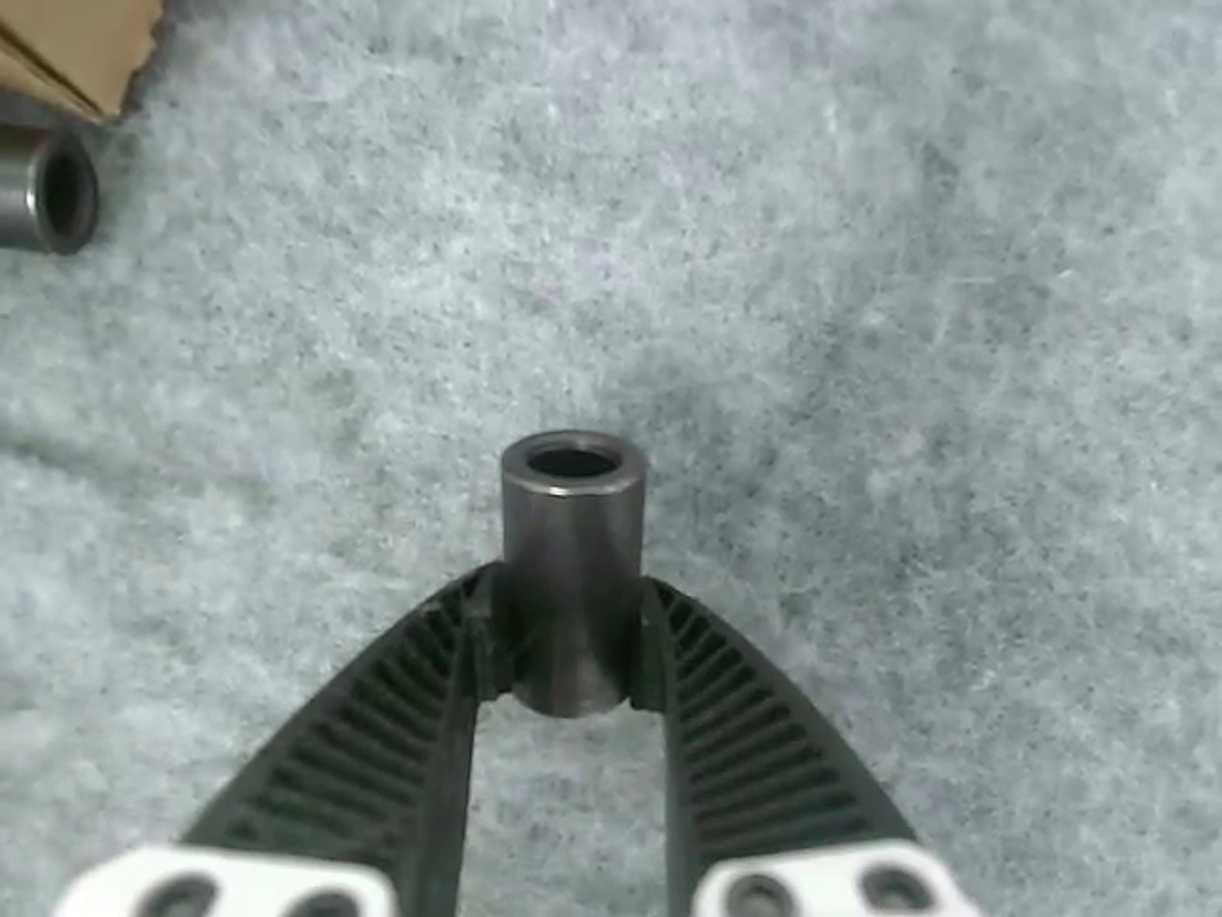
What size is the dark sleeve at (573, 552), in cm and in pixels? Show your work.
Actual size: about 4.1 cm
Edges: (573, 430), (573, 717)
Apparent size = 717 - 430 = 287 px
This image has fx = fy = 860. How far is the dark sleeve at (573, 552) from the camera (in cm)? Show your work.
Distance from the camera = focal length * actual size / apparent size = 860 * 4.1 / 287 = 12.3 cm
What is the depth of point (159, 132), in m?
0.14
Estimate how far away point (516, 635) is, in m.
0.12
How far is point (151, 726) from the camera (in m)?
0.14
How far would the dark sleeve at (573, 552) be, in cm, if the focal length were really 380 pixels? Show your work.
Distance from the camera = focal length * actual size / apparent size = 380 * 4.1 / 287 = 5.4 cm
